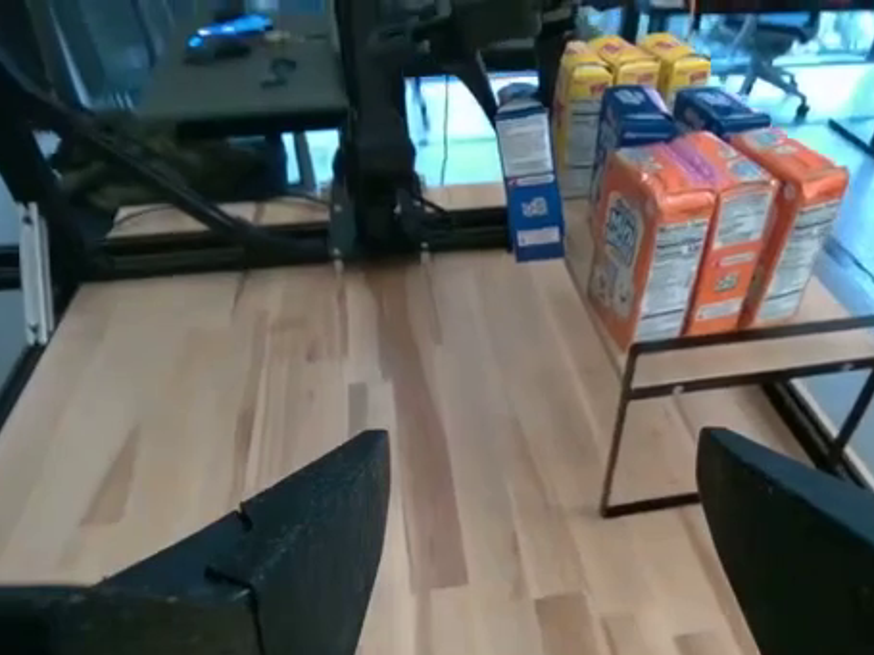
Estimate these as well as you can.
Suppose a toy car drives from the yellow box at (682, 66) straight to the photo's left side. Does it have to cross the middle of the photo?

Yes

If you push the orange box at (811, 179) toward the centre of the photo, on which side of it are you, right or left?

Right

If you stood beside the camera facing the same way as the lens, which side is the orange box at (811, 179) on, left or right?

Right

